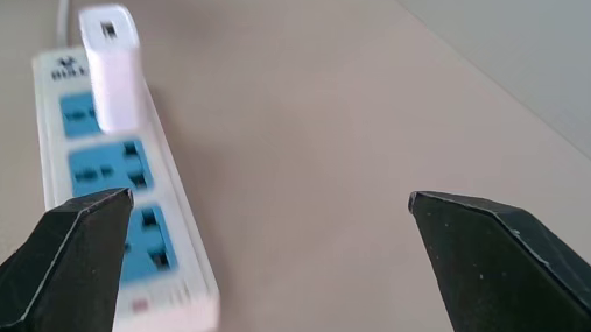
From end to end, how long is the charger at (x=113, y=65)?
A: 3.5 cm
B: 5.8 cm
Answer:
B
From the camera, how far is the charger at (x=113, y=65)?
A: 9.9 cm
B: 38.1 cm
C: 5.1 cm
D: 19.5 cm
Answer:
D
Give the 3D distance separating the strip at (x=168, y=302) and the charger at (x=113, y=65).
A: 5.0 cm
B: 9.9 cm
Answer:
B
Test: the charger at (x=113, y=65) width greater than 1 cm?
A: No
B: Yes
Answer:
B
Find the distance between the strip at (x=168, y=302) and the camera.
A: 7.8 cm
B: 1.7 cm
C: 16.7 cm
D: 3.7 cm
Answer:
C
